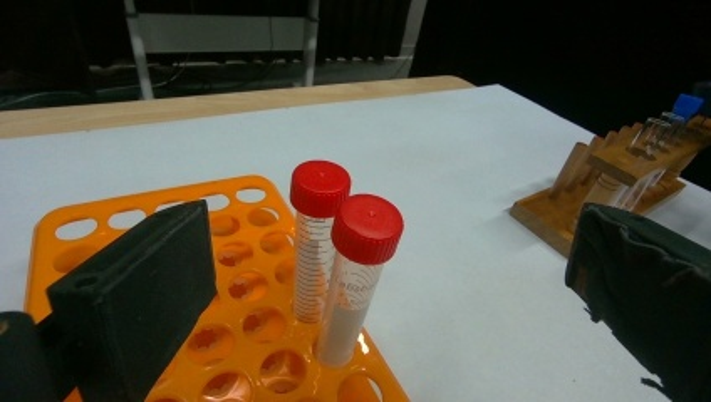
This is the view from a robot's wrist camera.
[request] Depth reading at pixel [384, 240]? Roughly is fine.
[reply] Around 0.10 meters.
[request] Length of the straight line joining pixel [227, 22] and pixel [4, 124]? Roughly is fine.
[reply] Around 1.43 meters.
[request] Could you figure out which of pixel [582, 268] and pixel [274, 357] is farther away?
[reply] Pixel [274, 357].
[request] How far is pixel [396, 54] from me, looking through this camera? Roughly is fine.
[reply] Around 2.66 meters.
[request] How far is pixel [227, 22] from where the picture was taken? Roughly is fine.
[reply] Around 1.58 meters.
